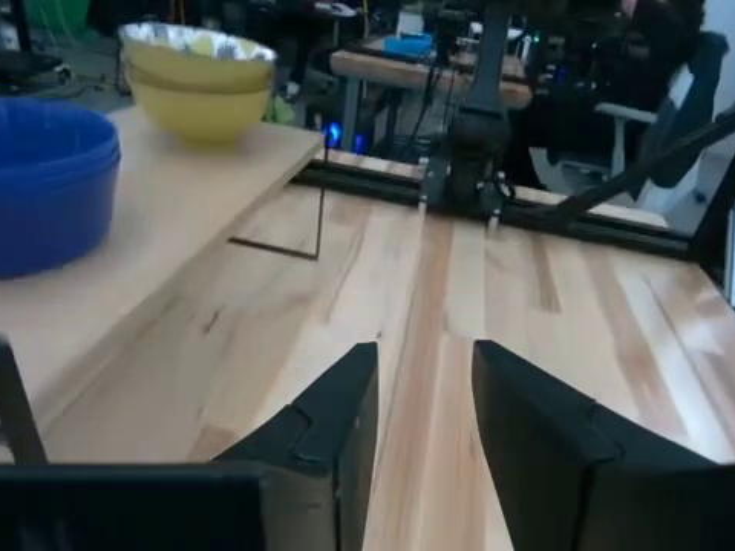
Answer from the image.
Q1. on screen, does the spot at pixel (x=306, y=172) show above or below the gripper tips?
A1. above

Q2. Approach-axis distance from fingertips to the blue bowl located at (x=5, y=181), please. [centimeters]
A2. 10.8

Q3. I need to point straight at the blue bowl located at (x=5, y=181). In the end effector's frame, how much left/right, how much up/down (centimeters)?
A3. left: 16.8, then up: 2.5

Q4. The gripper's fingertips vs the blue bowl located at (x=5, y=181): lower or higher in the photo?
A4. lower

